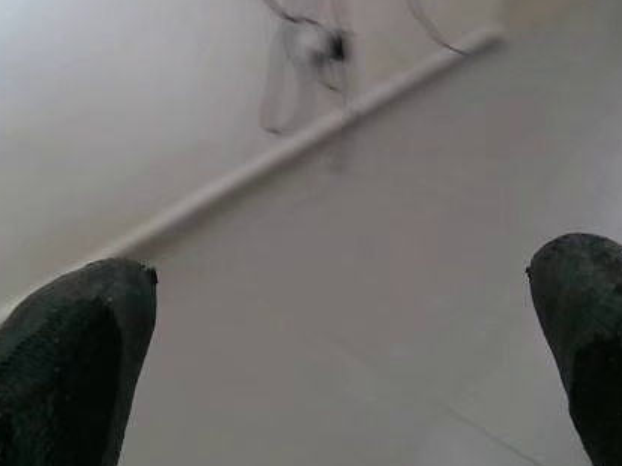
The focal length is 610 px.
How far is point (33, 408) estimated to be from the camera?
0.066m

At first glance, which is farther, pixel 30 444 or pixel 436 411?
pixel 436 411

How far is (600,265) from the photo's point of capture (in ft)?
0.285

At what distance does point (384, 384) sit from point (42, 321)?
3.140ft

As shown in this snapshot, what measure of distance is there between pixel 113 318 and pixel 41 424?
0.017 meters

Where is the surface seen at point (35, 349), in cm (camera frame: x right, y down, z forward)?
(-3.2, 1.3, 7.0)

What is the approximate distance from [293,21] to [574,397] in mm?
1257

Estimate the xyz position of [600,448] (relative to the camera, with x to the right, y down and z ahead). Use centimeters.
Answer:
(3.8, 2.8, 8.3)

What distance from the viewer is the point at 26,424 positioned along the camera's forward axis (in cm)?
6.5

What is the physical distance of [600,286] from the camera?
0.083 metres

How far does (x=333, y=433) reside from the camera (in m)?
0.929

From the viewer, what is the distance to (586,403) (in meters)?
0.086

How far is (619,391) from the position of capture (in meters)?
0.077

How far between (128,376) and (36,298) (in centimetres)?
1.7

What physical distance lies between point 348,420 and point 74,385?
0.917m

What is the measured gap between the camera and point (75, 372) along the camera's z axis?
0.236 feet

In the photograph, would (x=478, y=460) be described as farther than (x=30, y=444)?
Yes

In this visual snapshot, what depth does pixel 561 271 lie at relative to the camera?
9.4 cm

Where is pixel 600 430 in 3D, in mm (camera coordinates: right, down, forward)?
(38, 26, 82)

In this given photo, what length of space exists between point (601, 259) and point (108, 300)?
0.069 meters
